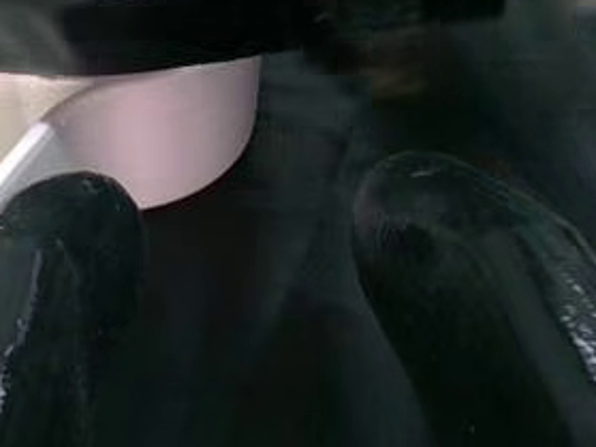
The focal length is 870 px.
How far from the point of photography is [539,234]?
7.8 cm

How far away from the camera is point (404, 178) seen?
0.324 ft

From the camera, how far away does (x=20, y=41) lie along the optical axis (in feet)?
0.356

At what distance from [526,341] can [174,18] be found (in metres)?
0.057

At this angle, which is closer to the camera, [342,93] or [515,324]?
[515,324]

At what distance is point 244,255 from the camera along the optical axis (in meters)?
0.174

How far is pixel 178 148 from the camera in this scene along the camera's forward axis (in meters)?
0.162

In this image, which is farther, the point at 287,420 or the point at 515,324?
the point at 287,420

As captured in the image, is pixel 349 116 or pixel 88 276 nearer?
pixel 88 276

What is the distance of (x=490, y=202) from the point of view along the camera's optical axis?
85 millimetres

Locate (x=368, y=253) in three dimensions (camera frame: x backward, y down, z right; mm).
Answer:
(-101, 3, 8)

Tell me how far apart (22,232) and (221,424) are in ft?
0.261

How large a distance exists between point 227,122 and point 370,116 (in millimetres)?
41

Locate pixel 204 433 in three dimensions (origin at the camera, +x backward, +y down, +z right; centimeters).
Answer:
(-14.8, 3.5, -1.6)

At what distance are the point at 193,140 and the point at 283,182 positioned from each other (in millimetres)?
28

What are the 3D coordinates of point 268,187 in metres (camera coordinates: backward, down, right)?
(-0.185, -0.008, -0.006)

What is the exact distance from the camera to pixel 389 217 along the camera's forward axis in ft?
0.313

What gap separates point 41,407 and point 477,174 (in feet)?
0.174

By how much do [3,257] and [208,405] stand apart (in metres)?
0.084

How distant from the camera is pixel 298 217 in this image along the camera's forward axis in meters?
0.180

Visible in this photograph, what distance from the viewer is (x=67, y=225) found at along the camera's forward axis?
0.271ft
